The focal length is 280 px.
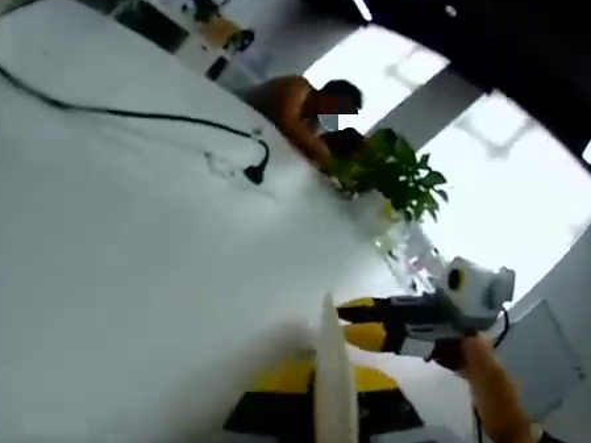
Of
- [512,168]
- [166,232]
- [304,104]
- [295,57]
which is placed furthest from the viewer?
[295,57]

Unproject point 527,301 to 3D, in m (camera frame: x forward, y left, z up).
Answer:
(1.650, -1.964, -0.661)

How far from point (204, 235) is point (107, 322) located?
0.456ft

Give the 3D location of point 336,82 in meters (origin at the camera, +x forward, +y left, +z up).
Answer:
(1.278, -0.192, 0.722)

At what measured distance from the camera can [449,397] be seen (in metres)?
0.382

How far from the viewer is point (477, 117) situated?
2265 mm

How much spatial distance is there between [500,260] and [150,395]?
2613mm

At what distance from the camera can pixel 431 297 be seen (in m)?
0.289

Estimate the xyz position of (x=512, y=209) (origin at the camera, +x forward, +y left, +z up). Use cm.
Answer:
(192.4, -195.4, 14.7)

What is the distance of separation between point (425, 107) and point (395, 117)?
1.211ft

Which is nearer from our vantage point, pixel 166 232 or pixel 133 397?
pixel 133 397

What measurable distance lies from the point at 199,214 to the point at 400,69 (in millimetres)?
3573

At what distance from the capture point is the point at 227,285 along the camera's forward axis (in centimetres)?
22.1

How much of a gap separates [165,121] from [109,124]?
0.119 meters

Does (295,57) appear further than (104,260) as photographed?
Yes

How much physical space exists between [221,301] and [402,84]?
343.1 cm

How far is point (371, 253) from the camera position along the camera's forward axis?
770 millimetres

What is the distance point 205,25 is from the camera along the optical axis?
2117 millimetres

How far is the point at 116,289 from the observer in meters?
0.137

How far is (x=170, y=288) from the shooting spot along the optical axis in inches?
6.83

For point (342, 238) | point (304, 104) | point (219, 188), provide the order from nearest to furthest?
point (219, 188) < point (342, 238) < point (304, 104)

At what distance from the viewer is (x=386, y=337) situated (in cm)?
23.3
